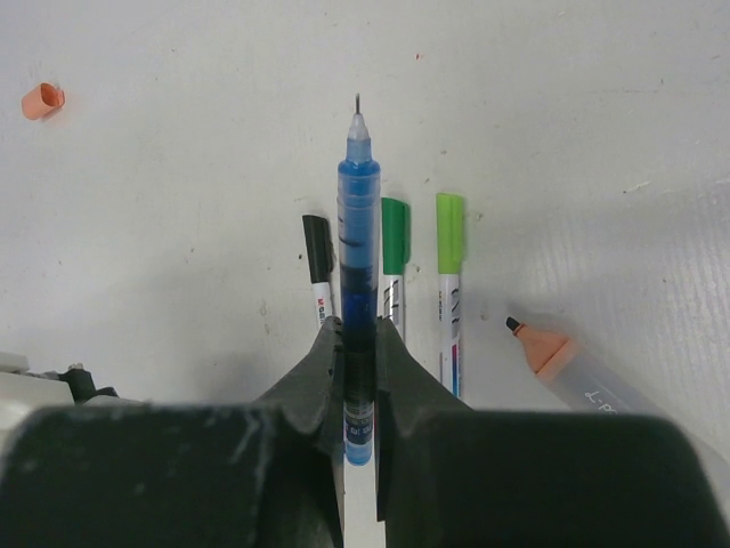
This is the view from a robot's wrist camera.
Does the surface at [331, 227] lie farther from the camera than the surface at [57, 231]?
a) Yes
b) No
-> b
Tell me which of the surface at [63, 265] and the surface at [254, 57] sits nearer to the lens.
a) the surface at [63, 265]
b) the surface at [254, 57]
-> b
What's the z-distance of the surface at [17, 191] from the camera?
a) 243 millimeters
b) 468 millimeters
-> b
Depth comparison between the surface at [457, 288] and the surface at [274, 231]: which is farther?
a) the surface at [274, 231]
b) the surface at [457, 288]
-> a
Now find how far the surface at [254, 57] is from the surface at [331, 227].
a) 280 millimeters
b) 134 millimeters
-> b
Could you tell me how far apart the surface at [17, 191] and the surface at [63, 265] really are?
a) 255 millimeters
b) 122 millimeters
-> b
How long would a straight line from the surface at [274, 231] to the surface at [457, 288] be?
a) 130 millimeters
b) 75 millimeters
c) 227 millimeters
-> a
